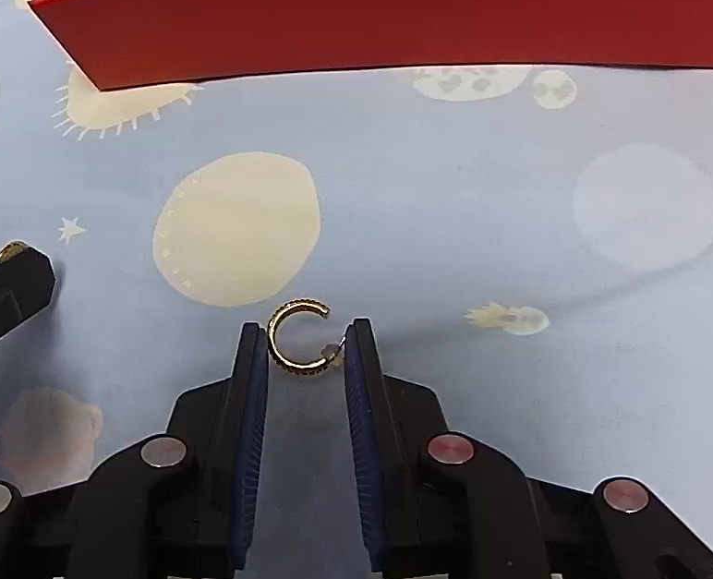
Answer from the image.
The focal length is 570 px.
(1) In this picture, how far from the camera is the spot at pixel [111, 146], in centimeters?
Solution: That's 17.8cm.
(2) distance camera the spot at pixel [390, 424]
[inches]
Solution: The spot at pixel [390, 424] sits about 3.6in away.
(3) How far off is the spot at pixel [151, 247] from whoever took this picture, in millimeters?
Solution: Somewhere near 163mm.
